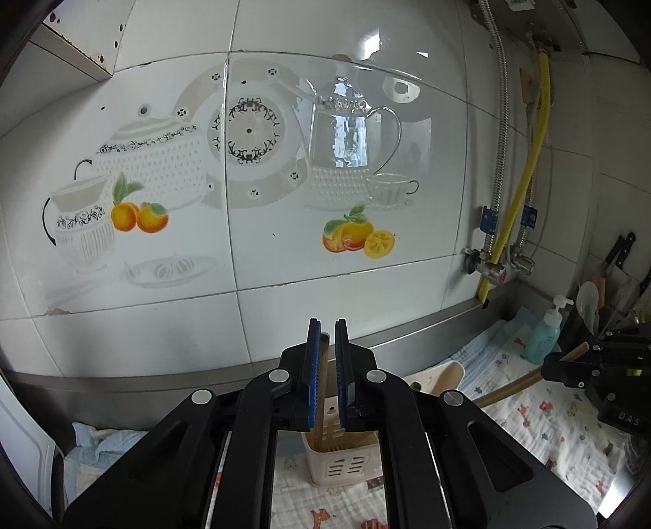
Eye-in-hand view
The image puts point (382,391) at a depth of 7.1 centimetres.
Along the camera's viewing axis, point (302,199) is 25.1 centimetres out.
Measured point to point, point (183,274) and point (519,400) are 56.9 centimetres apart.
Going straight from point (144,287) to point (370,155) covers 28.8 centimetres.
Comparing point (519,400) with point (183,274), the nearer to the camera is point (183,274).
The actual distance between point (191,387) and point (302,199) is close to 26.1 centimetres.
